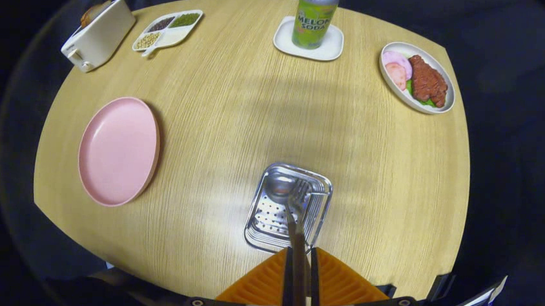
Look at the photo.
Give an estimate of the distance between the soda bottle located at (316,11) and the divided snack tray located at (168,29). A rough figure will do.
Roughly 356 millimetres
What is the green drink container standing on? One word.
Tray
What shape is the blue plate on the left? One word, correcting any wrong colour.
Pink
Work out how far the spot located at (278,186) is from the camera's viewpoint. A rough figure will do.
Roughly 293 millimetres
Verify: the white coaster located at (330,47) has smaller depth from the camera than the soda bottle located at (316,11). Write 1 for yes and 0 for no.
0
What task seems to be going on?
Handling a utensil at a metal tray
